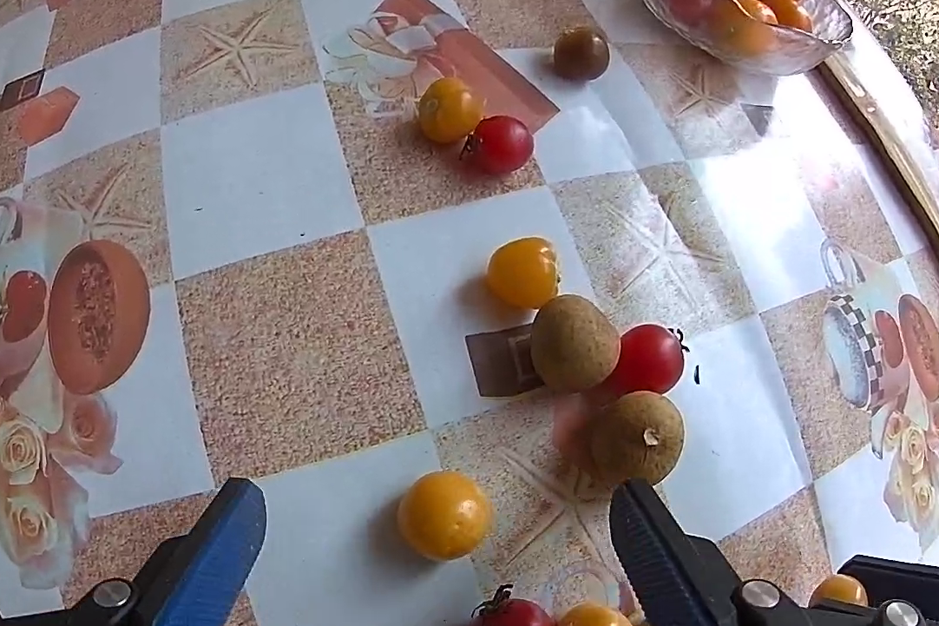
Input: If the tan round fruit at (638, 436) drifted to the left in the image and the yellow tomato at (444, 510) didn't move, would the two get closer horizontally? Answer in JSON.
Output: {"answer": "yes"}
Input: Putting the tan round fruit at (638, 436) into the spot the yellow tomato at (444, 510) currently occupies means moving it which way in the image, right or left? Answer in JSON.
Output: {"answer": "left"}
